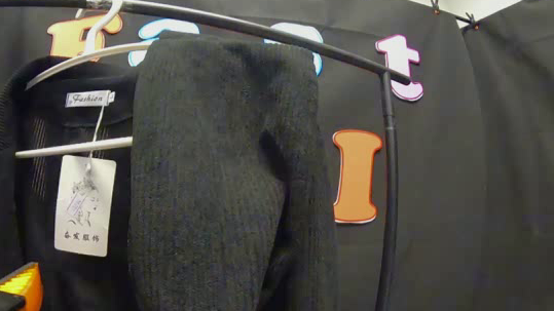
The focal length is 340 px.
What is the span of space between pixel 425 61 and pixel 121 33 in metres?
1.151

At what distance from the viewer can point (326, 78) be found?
1.107m

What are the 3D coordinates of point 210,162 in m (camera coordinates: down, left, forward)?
(0.003, 0.026, 0.128)

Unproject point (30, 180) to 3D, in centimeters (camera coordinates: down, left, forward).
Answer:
(2.4, 24.3, 25.9)

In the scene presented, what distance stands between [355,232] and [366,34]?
2.780 ft

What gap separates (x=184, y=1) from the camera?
1.097m

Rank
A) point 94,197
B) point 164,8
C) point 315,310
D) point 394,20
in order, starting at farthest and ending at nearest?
1. point 394,20
2. point 164,8
3. point 94,197
4. point 315,310

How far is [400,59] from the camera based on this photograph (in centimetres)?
117.7

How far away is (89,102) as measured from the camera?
0.913 ft

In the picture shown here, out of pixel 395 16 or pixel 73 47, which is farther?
pixel 395 16

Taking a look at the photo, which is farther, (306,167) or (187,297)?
(306,167)

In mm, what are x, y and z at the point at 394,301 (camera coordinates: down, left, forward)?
(525, -411, 944)

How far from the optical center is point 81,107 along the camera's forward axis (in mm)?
278

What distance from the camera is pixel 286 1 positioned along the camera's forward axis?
119.3 centimetres

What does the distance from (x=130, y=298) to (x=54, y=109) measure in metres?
0.230

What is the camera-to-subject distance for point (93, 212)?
0.250 meters

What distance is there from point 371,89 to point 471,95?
45.8cm

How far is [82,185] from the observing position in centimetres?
25.4

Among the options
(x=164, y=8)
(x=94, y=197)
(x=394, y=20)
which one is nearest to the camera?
(x=94, y=197)

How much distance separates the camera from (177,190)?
11.7 cm

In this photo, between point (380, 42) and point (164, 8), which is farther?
point (380, 42)

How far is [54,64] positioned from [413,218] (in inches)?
42.02

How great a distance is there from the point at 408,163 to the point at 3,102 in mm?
1094
